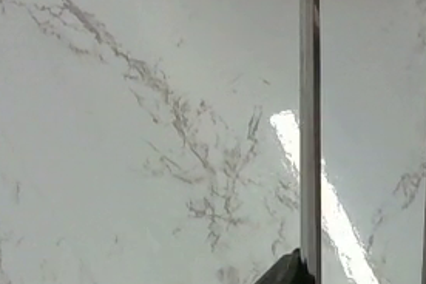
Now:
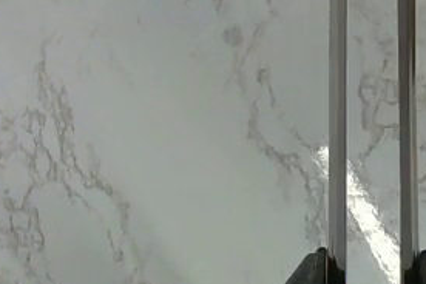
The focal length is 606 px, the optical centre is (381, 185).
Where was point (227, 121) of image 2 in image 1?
out of view
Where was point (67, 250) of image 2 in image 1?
out of view
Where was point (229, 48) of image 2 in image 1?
out of view
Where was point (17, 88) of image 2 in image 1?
out of view
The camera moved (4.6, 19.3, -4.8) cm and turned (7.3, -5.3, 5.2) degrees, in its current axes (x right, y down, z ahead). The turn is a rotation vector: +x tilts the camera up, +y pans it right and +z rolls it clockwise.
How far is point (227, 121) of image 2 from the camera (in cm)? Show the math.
Same point in image 1: out of view, so can't triangulate
Depth by eye ≈ 39.3 cm
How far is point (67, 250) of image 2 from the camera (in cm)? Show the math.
Same point in image 1: out of view, so can't triangulate
Depth by eye ≈ 44.2 cm
